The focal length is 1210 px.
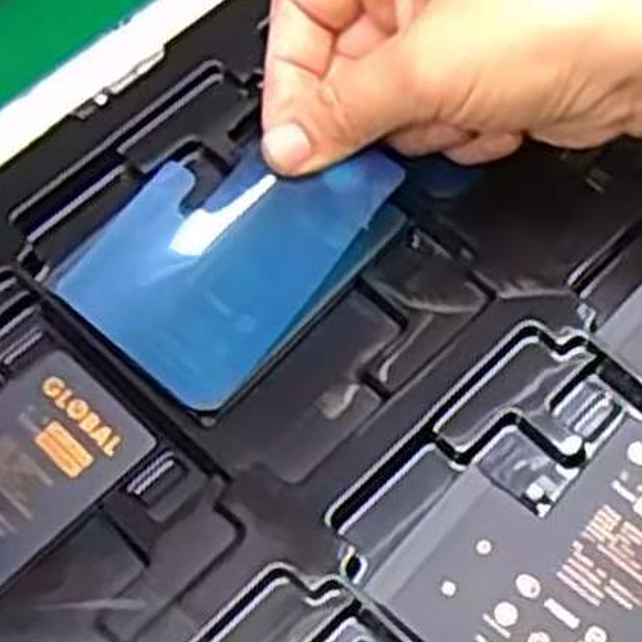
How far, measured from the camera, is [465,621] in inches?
12.22

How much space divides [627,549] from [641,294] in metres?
0.080

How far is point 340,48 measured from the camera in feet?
1.181

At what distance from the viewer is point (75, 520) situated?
321 millimetres

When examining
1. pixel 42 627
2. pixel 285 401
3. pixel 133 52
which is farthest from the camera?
pixel 133 52

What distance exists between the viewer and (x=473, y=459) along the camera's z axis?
13.09 inches

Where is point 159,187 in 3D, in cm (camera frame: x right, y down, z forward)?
(-4.8, -4.0, 36.4)

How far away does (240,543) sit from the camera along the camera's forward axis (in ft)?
1.043

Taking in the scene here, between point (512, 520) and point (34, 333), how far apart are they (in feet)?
0.476

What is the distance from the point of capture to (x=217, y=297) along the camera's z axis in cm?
35.4

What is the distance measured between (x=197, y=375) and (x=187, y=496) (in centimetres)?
3.5

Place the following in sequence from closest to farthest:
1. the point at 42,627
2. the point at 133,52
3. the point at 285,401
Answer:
the point at 42,627 → the point at 285,401 → the point at 133,52

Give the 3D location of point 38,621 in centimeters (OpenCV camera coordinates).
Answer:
(-7.3, 7.7, 31.0)

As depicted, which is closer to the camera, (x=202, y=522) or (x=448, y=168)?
(x=202, y=522)

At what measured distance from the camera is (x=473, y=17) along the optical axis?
311 mm

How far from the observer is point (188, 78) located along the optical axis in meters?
0.386

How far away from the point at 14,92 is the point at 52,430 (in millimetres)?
165

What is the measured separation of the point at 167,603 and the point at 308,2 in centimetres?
17.1

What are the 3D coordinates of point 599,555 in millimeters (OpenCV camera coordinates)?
(75, 63, 319)

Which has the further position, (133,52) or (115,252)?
(133,52)

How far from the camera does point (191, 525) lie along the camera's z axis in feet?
1.059

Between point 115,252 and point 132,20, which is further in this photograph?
point 132,20

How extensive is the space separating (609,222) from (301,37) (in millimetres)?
113
